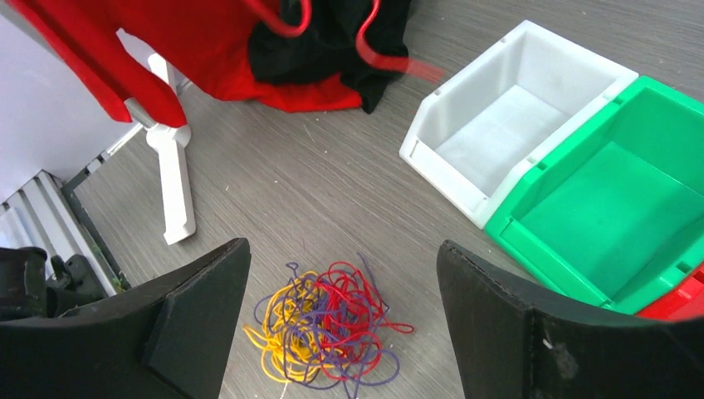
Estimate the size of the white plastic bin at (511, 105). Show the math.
Physical span ≈ 18.6 cm
Edge pixels: (432, 184), (575, 44)
Apparent span = √((575 − 432)² + (184 − 44)²) = 200 px
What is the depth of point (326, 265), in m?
0.389
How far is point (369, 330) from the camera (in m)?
0.339
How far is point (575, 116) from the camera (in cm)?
30.3
